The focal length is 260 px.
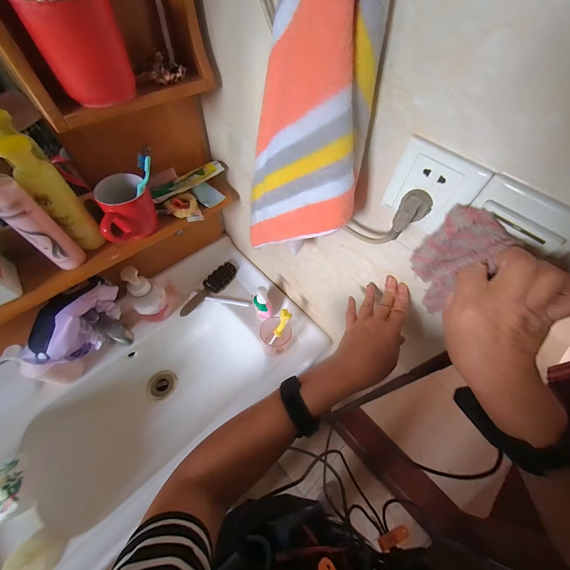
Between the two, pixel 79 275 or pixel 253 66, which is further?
pixel 79 275

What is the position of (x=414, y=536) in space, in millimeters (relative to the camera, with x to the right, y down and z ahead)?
(496, 967, 983)

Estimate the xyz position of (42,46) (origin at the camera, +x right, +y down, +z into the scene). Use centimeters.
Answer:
(-27.0, -26.5, 28.5)

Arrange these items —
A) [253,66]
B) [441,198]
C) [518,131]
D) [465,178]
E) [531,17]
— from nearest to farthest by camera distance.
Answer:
1. [531,17]
2. [518,131]
3. [465,178]
4. [441,198]
5. [253,66]

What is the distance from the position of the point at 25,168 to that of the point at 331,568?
1.931 ft

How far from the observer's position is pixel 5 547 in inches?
18.06

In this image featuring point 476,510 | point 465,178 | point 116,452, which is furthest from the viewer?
point 476,510

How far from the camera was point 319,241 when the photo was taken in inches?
18.97

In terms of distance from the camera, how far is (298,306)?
0.705m

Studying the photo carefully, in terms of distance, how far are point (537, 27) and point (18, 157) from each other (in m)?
0.551

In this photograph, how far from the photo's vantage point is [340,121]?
253 millimetres

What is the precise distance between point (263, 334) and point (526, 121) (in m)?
0.610

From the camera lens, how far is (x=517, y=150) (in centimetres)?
21.3

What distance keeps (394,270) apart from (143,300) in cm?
56.7

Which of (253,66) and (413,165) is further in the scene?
(253,66)

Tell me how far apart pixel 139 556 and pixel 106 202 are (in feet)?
1.542

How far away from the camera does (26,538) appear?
477mm

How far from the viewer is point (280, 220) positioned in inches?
14.67

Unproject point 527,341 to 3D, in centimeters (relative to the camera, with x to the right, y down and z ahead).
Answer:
(21.6, 5.0, 22.8)

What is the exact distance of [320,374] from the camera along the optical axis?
0.310 metres

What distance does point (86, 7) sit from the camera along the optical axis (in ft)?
0.939

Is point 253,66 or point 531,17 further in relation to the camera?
point 253,66

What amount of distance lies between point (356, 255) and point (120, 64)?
16.58 inches
